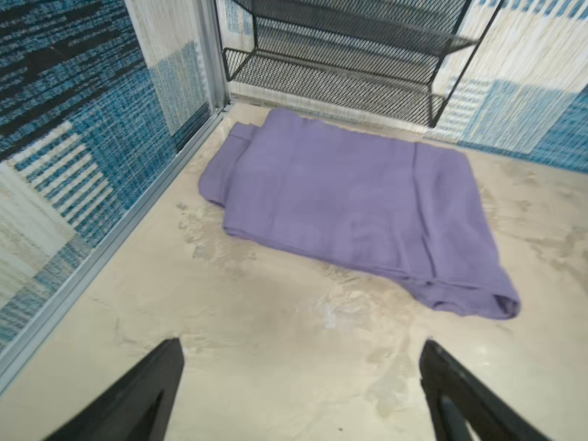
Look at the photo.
Question: Looking at this photo, what's the depth of pixel 563,120 (centimetres)? Number only.
Answer: 41.5

Question: Does pixel 175,343 or pixel 506,30 sit farther from the camera?
Answer: pixel 506,30

Question: Given pixel 398,184 and pixel 143,264, return the one closer to the camera.
Answer: pixel 143,264

Question: Along the viewing direction, how far away is pixel 534,115 (centimetres)? Number only.
Answer: 42.3

Question: Give me the depth of pixel 337,402. (Unit: centimetres) Number only.
Answer: 21.8

Question: Can you measure pixel 337,402 to pixel 534,115 (centimetres)? Number only.
Answer: 55.1

Question: Report the point-to-point distance between pixel 398,184 and pixel 175,343. (Unit: centimetres) Number only.
Answer: 34.0

